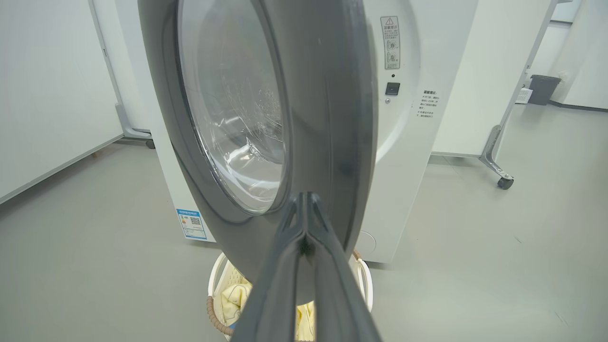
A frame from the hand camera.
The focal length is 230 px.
### Identify whichever of the dark bin at (541, 88) and point (106, 287) lies farther from the camera. Reply in plain English.
I think the dark bin at (541, 88).

### Work out which of point (490, 204) and point (135, 133) is closer to the camera. Reply in plain English.
Point (490, 204), I think.

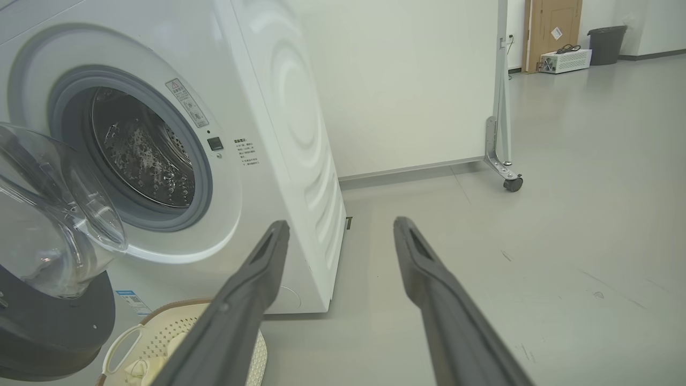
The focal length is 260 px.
### Identify whichever of point (317, 22) and point (555, 288) lies farther from the camera. Reply in plain English.
I think point (317, 22).

### Work out which of the port at (142, 152) and point (362, 58) is closer to the camera. Reply in plain English.
The port at (142, 152), I think.

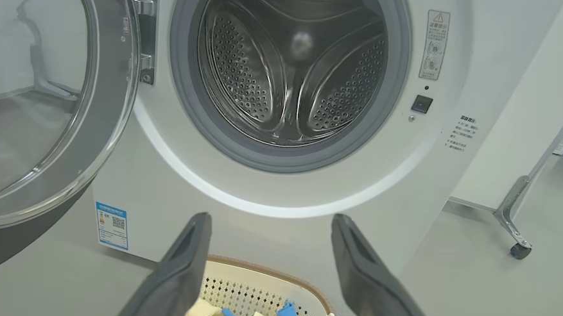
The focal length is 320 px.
### Identify whichever of point (461, 266) and the basket at (257, 286) lies farther from the camera. Reply in plain English.
I think point (461, 266).

### Work out which of point (65, 129) and point (21, 303) is closer to the camera. Reply in plain English.
Point (65, 129), I think.

